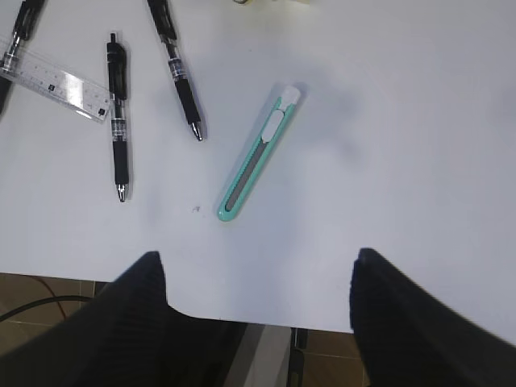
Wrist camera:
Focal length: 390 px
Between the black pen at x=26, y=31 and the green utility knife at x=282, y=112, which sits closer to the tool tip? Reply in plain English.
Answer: Looks like the green utility knife.
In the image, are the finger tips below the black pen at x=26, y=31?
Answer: Yes.
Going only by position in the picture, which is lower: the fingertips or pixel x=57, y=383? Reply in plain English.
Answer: Pixel x=57, y=383 is lower in the picture.
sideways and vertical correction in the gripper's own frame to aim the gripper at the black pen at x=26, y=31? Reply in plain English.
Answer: Move 0.202 m to the left and 0.045 m up.
